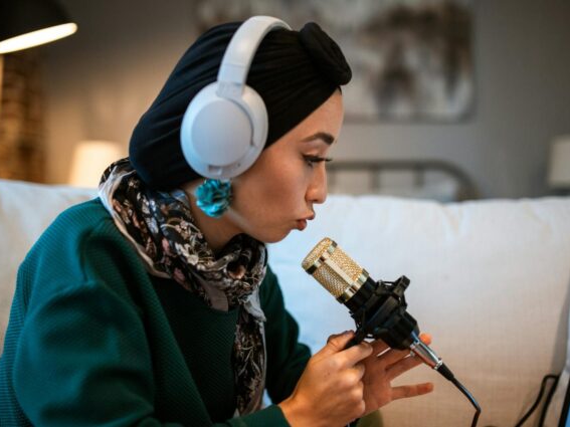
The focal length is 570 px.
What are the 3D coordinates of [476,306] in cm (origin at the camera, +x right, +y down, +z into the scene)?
(37, 18, 110)

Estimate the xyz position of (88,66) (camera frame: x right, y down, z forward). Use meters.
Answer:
(-1.06, -0.79, 3.08)

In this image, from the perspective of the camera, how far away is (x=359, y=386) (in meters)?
0.70

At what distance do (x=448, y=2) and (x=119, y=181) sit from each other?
2.84 meters

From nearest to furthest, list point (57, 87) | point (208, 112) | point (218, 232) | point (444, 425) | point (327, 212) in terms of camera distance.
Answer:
point (208, 112)
point (218, 232)
point (444, 425)
point (327, 212)
point (57, 87)

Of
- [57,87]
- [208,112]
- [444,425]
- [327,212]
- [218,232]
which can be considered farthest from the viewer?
[57,87]

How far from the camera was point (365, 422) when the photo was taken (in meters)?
0.89

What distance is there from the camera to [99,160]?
2.62 metres

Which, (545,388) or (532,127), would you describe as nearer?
(545,388)

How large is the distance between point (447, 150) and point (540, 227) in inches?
80.0

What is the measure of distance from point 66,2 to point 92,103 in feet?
1.79

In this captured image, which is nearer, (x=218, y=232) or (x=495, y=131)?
(x=218, y=232)

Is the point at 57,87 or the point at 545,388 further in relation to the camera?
the point at 57,87

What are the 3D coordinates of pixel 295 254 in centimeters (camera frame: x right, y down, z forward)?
(2, 9, 123)

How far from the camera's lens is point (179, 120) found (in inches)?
27.0

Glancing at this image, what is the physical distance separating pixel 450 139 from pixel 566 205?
76.7 inches

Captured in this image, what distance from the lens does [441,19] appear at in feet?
10.3

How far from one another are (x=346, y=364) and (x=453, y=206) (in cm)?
73

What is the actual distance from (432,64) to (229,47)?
271 centimetres

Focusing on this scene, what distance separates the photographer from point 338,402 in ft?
2.24

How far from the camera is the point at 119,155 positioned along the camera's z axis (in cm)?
282

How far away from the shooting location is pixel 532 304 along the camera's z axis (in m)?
1.10

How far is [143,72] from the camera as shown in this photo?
10.2 ft
